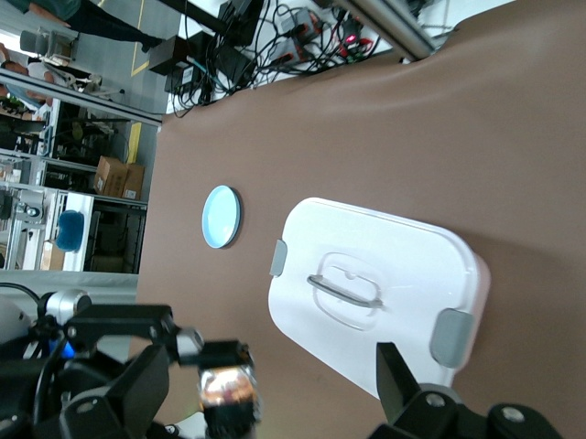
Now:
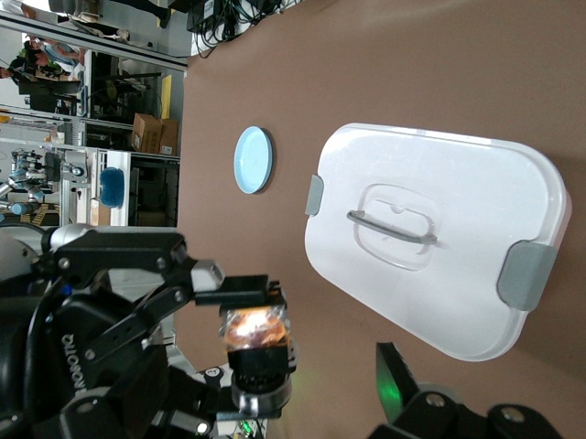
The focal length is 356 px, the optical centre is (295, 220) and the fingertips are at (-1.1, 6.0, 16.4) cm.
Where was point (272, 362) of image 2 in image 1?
[240, 415]
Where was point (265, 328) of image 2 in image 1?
[236, 385]
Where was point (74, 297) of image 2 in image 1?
[75, 360]
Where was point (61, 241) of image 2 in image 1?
[57, 307]
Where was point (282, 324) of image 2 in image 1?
[250, 382]
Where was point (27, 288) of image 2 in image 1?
[24, 350]
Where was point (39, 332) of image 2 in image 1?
[44, 391]
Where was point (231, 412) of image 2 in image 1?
out of view
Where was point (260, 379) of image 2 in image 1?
[230, 430]
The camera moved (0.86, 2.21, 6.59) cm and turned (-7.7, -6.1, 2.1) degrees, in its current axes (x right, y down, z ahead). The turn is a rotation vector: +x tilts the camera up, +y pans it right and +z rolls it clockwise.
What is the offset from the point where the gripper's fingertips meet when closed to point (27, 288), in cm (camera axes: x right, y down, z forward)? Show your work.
Match in image 1: (24, 350)
Lens distortion: small
With the camera's turn undone = (24, 350) rotated by (7.7, 6.1, -2.1) degrees = (92, 299)
Shift in x = 92 - 27 = 65 px
Pixels from centre = 92 - 295 = -203 px
Depth = (focal length · move right - pixels from centre · move ahead) / shift = (356 · 0.86 - (-203) · 6.59) / 65 = (306.16 - (-1337.77)) / 65 = 1643.93 / 65 = 25.3 cm
Right of the camera ≈ -19.3 cm
Down from the camera ≈ 4.9 cm
From the fingertips = (right, down, depth) - fingertips = (-19.3, 4.9, 25.3) - (-1.1, 6.0, 16.4) = (-18.2, -1.1, 8.9) cm
Between the fingers? no
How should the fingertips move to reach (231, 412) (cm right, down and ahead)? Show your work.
Match in image 1: out of view, so can't triangulate
Estimated depth ≈ 18.3 cm
Right of the camera = (x - centre x) · depth / focal length = (231 - 295) · 18.3 / 356 = -3.3 cm
Down from the camera = (y - centre y) · depth / focal length = (412 - 220) · 18.3 / 356 = 9.9 cm
From the fingertips = (right, down, depth) - fingertips = (-3.3, 9.9, 18.3) - (-1.1, 6.0, 16.4) = (-2.2, 3.9, 1.9) cm
Between the fingers? no
